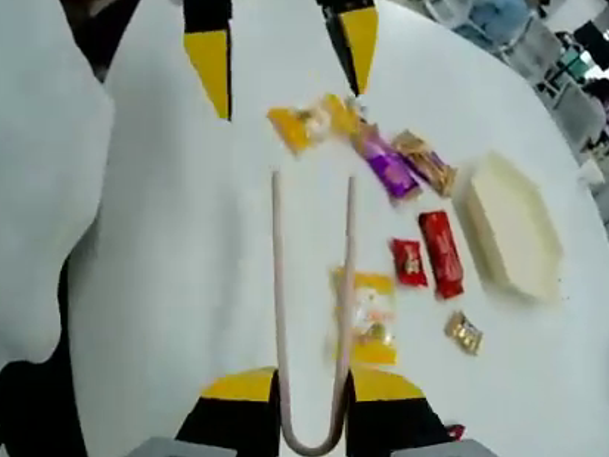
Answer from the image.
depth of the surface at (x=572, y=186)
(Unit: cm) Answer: 58.7 centimetres, roughly.
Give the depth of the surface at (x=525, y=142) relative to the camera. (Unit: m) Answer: Roughly 0.522 metres.
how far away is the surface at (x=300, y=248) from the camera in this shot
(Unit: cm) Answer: It's 22.8 centimetres away.
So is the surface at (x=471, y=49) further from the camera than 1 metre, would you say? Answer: no
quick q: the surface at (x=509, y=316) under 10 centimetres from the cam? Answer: no
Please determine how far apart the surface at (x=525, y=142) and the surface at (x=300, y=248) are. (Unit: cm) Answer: I get 58.9 centimetres.
